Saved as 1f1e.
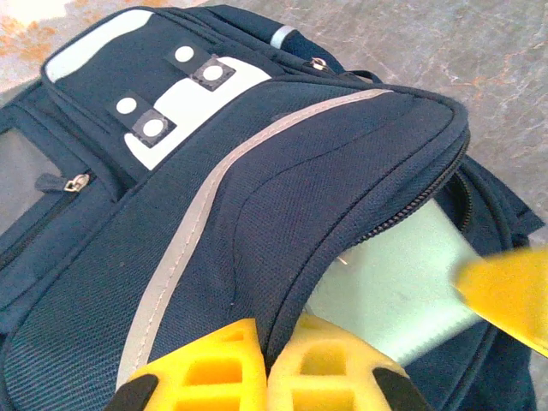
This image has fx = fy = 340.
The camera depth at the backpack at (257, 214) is 12 cm.
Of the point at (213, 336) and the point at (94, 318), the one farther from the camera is the point at (94, 318).
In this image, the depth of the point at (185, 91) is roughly 24 cm.
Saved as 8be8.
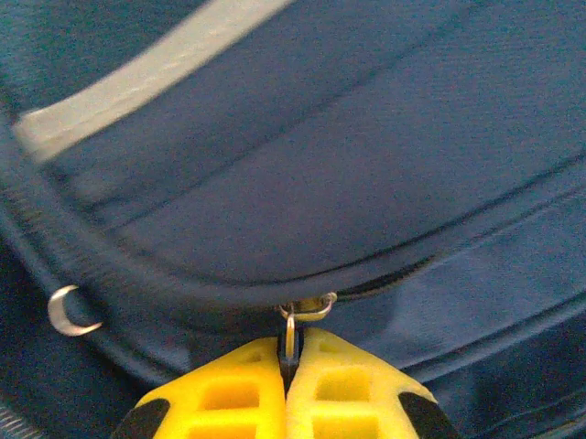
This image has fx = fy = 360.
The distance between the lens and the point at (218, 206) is 8 cm.
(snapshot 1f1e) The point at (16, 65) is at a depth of 37 cm.
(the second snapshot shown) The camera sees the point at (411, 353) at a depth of 11 cm.
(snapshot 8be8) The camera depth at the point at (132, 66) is 7 cm.
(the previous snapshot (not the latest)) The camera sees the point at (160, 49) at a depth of 27 cm.
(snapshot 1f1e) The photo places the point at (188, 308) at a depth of 13 cm.
